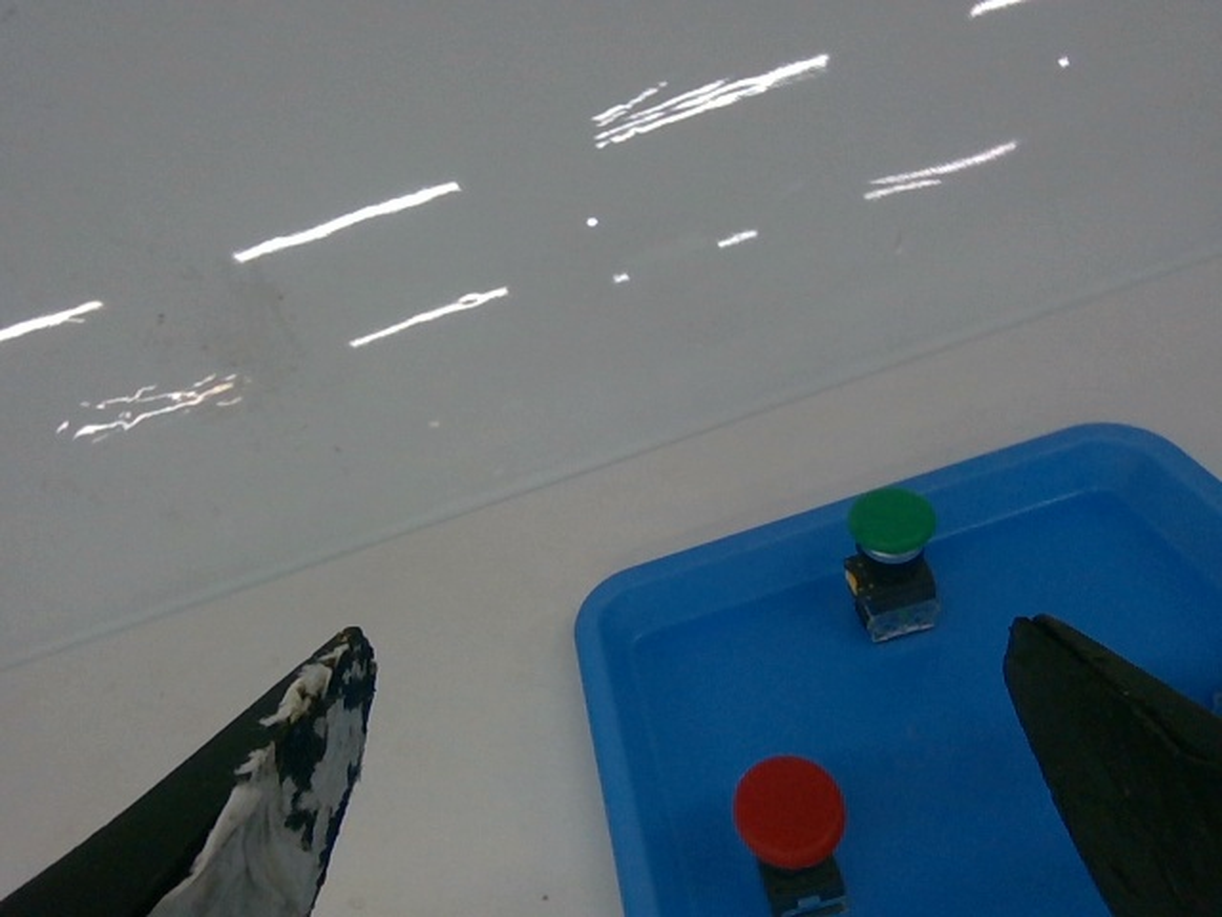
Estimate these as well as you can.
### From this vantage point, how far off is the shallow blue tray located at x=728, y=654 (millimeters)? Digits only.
397

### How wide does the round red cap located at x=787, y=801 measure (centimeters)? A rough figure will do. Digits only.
4

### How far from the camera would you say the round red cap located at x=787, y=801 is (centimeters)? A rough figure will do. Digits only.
26

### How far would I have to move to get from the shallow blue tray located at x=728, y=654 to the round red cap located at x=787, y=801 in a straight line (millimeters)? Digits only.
136

